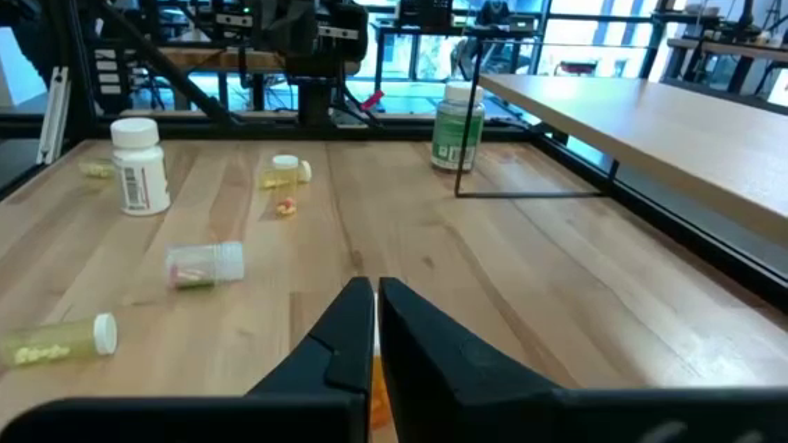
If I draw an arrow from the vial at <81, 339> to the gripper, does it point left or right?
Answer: right
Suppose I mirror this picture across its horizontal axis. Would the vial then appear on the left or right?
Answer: left
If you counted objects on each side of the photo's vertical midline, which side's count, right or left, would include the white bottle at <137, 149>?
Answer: left
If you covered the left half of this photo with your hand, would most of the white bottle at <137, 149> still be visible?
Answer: no
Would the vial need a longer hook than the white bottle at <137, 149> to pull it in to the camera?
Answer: no
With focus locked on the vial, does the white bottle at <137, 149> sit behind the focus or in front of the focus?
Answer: behind the focus
